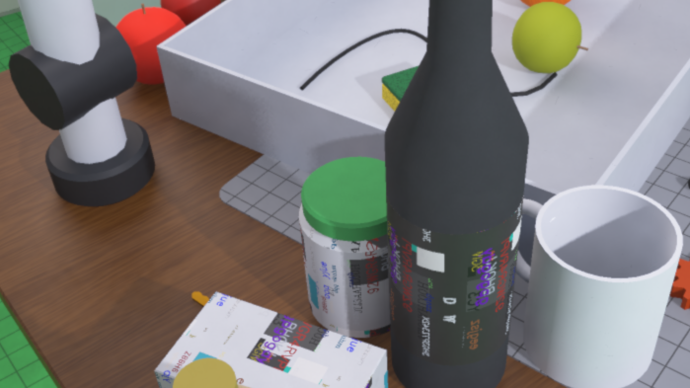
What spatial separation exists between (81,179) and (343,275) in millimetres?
266

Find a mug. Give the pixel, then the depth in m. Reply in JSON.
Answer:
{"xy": [591, 310], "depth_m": 0.520}

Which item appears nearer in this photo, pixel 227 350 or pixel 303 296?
pixel 227 350

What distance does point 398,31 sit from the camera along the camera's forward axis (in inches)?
35.56

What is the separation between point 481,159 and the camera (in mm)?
440

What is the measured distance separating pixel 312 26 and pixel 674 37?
0.360 meters

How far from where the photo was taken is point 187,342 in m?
0.539

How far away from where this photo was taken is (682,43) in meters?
0.860

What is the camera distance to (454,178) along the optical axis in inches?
17.41

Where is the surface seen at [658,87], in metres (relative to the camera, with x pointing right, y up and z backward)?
(0.284, 0.096, -0.808)

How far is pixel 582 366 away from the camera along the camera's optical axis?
0.553 meters

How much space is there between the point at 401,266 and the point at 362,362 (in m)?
0.064

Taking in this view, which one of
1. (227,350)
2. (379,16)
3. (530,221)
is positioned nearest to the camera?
(227,350)

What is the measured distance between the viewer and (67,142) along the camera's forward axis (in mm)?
713

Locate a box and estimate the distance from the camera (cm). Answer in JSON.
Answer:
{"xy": [290, 370], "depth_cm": 51.8}

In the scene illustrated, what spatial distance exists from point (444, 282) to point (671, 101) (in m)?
0.306

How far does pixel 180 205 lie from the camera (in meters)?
0.728

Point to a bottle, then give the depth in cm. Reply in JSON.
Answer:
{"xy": [454, 196], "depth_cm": 44.9}

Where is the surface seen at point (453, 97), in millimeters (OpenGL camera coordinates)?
(53, 47, -430)

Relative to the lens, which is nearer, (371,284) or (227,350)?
(227,350)
